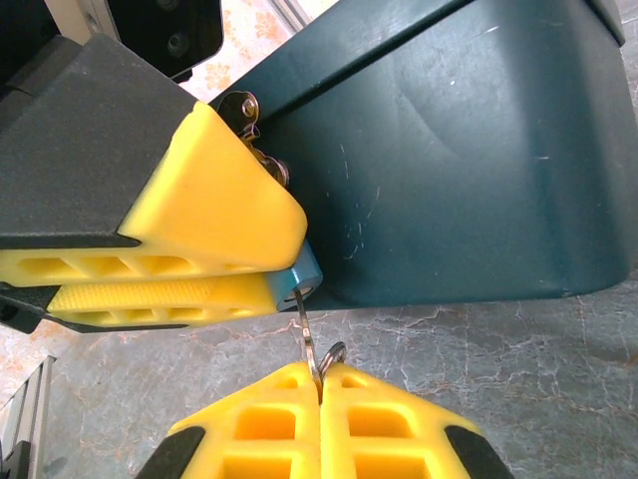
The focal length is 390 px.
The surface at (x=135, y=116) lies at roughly 8 cm from the camera.
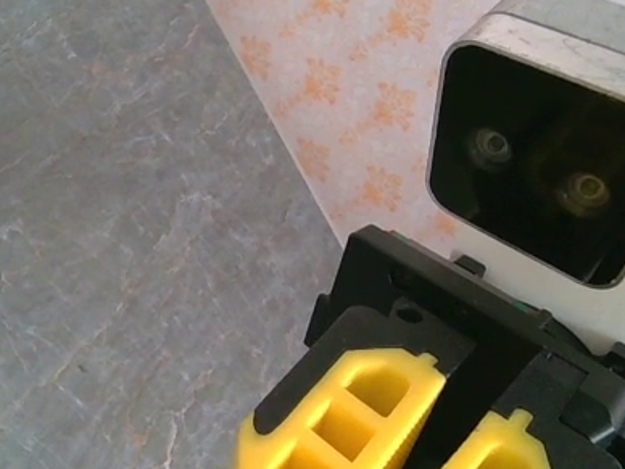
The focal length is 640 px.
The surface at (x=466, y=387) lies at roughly 15 cm from the camera.
